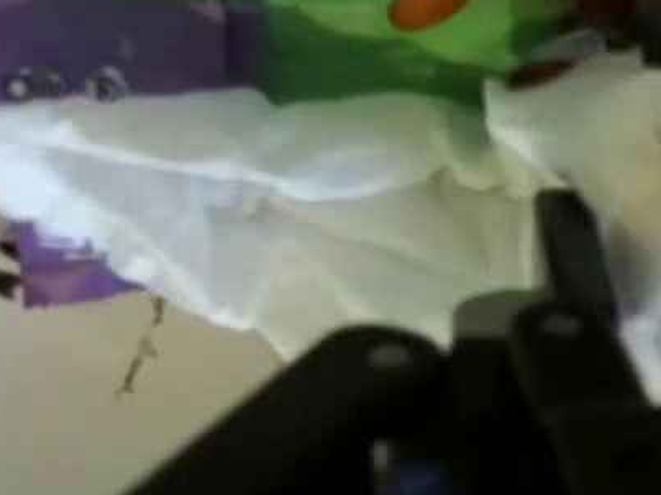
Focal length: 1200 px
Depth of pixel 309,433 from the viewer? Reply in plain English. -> The distance between the lens and pixel 309,433 is 11.0cm.
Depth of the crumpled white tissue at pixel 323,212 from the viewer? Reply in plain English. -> The distance between the lens and the crumpled white tissue at pixel 323,212 is 18.3cm.
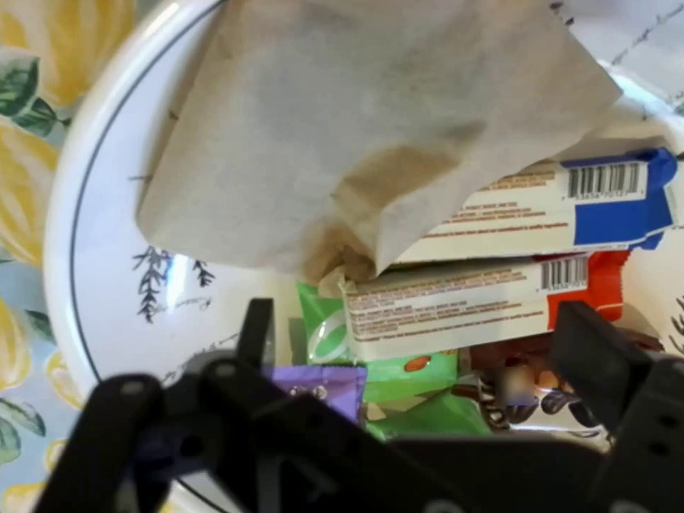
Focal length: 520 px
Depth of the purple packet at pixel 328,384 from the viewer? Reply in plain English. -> The distance between the lens and the purple packet at pixel 328,384 is 26.5cm.
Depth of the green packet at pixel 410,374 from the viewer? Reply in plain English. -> The distance between the lens and the green packet at pixel 410,374 is 27.2cm.
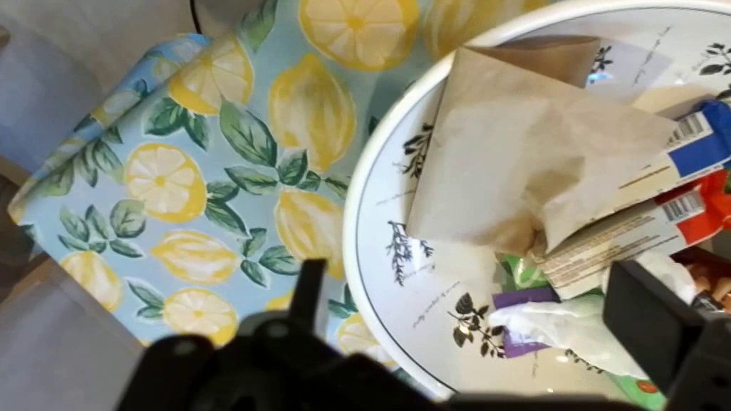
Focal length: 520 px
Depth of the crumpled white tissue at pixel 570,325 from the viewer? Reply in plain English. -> The distance between the lens and the crumpled white tissue at pixel 570,325 is 37.7cm.
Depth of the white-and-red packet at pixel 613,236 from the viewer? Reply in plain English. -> The distance between the lens and the white-and-red packet at pixel 613,236 is 34.5cm.
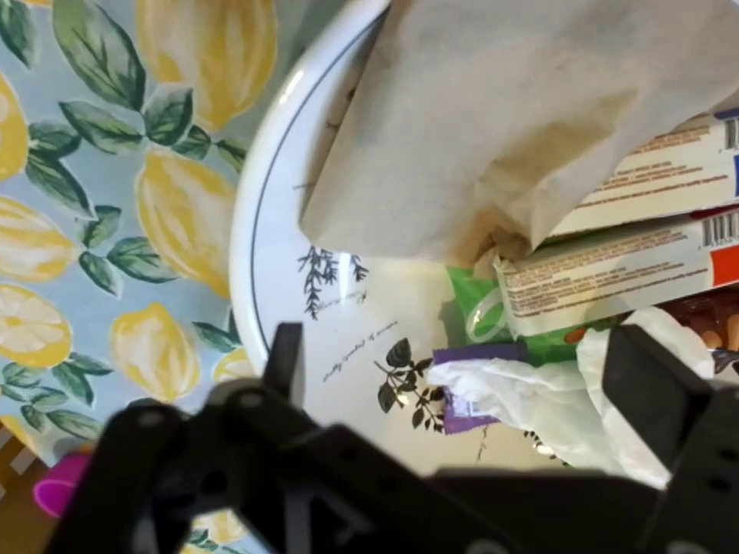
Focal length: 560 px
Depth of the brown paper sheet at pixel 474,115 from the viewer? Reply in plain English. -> The distance between the lens and the brown paper sheet at pixel 474,115 is 20.8cm.
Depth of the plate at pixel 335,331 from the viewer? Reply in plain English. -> The distance between the lens and the plate at pixel 335,331 is 30.5cm.
